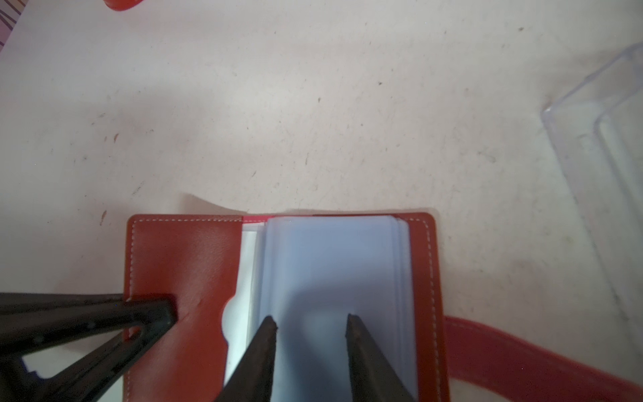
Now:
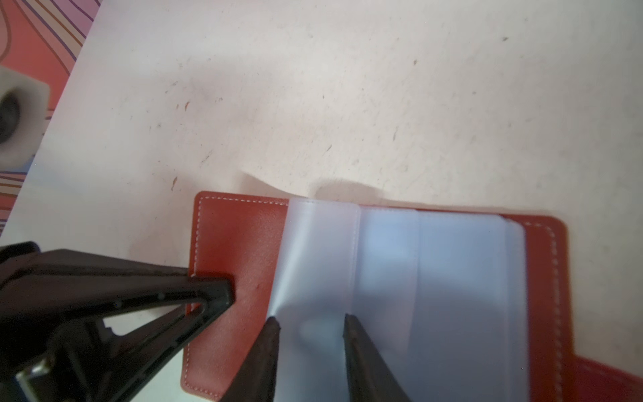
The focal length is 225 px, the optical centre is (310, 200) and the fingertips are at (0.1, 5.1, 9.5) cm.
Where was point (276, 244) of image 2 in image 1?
[216, 259]
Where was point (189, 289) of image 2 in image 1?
[125, 314]
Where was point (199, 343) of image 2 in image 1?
[140, 368]
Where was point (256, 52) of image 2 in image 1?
[185, 86]
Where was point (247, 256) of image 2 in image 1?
[187, 273]
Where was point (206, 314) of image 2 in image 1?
[145, 337]
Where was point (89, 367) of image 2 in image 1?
out of view
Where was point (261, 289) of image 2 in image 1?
[204, 304]
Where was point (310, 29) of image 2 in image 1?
[235, 68]
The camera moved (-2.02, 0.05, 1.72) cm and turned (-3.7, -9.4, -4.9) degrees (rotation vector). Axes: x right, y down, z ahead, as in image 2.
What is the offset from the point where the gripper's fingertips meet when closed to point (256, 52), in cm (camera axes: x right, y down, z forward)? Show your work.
In image 1: (185, 86)
Lens distortion: small
With the camera's turn undone = (185, 86) rotated by (3.7, 9.4, 4.9) degrees = (236, 67)
Shift in x = 236 - 256 = -20 px
Pixels from centre = 236 - 310 = -74 px
Depth = (focal length · move right - pixels from centre · move ahead) / shift = (225 · (-2.02) - (-74) · 1.72) / (-20) = (-454.5 - (-127.28)) / (-20) = -327.22 / (-20) = 16.4 cm
Right of the camera ≈ -3.9 cm
Down from the camera ≈ -10.1 cm
Offset = (right, down, depth) - fingertips = (-3.9, -10.1, 16.4) - (0.1, 5.1, 9.5) = (-4.0, -15.2, 6.9) cm
Is that point where the fingertips would close? no
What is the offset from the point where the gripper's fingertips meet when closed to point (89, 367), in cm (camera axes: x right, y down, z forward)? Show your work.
In image 1: out of view, so can't triangulate
Depth ≈ 9.3 cm
Right of the camera ≈ -9.1 cm
Down from the camera ≈ 6.4 cm
Offset = (right, down, depth) - fingertips = (-9.1, 6.4, 9.3) - (0.1, 5.1, 9.5) = (-9.2, 1.3, -0.2) cm
Is that point where the fingertips would close? no
